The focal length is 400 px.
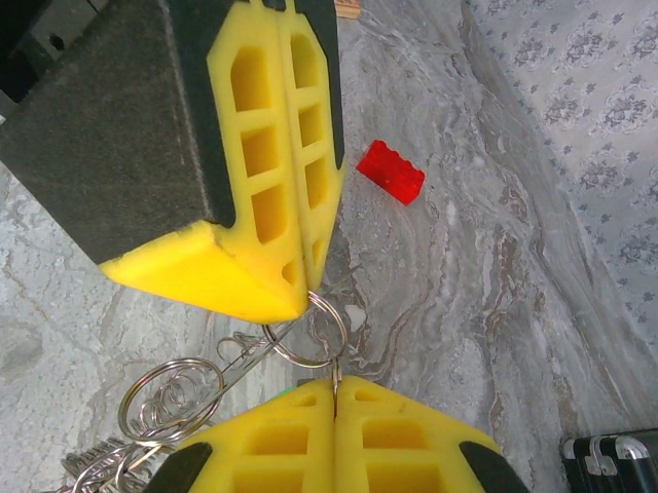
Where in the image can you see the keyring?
[299,362]

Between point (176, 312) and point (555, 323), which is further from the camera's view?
point (555, 323)

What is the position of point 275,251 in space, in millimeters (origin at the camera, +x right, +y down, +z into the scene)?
(-11, 1, 77)

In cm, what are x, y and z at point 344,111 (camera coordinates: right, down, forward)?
(1.5, -14.1, 41.8)

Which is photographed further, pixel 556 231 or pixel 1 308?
pixel 556 231

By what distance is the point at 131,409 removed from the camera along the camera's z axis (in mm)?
224

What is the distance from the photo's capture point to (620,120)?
535 mm

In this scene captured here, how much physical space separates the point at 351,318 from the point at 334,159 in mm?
233

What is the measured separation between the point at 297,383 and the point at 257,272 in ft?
0.72

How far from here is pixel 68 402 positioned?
0.696 feet

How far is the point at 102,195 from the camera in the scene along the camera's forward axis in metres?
0.07

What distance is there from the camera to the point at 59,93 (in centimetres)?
6.2

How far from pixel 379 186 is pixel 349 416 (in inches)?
13.26

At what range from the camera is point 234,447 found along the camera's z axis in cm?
6.3

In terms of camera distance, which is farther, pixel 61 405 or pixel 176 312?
pixel 176 312

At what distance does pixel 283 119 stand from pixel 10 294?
228 mm

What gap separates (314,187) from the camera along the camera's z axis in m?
0.10

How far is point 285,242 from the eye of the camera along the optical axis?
8.0 centimetres
